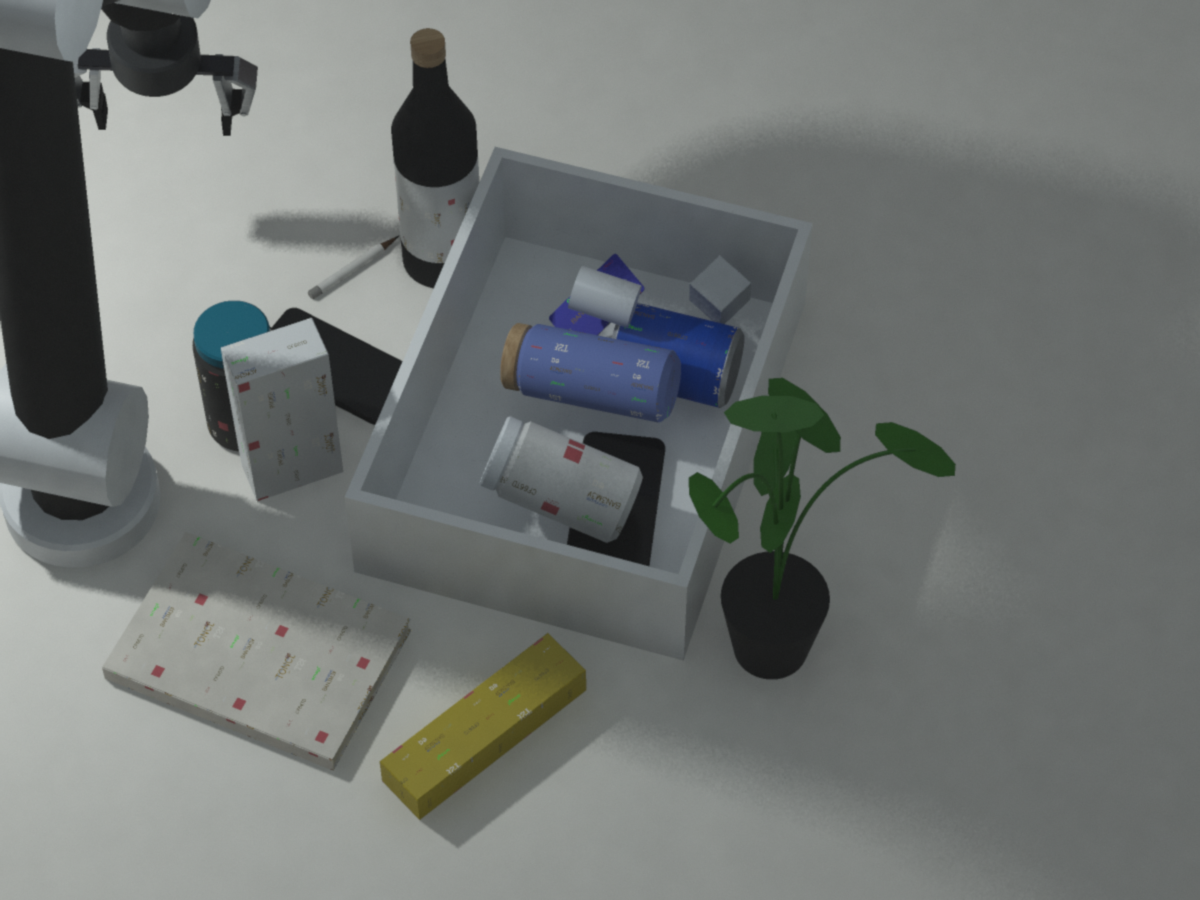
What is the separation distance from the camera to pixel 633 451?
267.3cm

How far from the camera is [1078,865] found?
246.1 cm

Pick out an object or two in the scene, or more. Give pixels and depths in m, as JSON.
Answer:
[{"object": "box", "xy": [283, 408], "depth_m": 2.564}, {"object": "cylinder", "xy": [604, 296], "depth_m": 2.643}]

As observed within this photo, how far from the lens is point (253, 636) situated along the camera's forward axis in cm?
256.1

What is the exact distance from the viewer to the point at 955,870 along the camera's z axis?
245.9 cm

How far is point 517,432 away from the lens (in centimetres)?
257.1

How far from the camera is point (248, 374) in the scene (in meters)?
2.516

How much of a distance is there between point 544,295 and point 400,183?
7.30 inches

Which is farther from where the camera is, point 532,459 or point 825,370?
point 825,370

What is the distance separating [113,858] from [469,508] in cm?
44.4

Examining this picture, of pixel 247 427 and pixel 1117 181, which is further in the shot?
pixel 1117 181

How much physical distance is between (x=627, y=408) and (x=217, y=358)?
359mm

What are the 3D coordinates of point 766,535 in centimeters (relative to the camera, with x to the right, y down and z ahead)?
(13.3, 6.8, 239.3)

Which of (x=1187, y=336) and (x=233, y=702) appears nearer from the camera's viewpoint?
(x=233, y=702)

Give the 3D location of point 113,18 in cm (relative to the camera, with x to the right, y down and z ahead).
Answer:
(-40.0, -35.4, 246.2)

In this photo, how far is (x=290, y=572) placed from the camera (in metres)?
2.597

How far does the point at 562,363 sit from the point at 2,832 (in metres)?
0.623

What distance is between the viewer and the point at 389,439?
2579 mm
